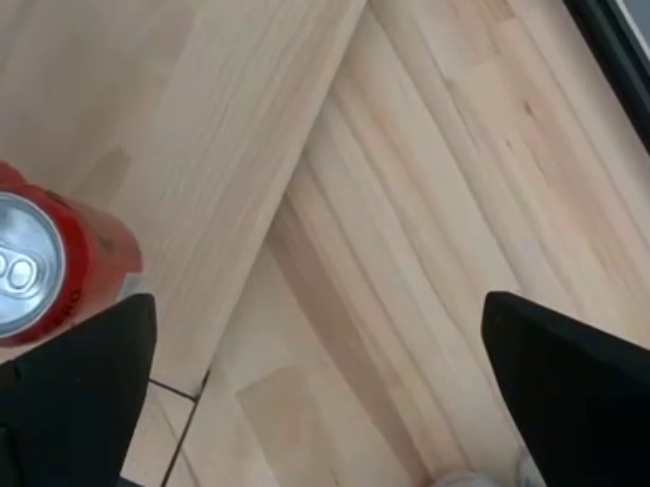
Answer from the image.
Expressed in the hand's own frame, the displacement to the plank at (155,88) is 8.6 cm left, 1.4 cm up and 24.5 cm forward.
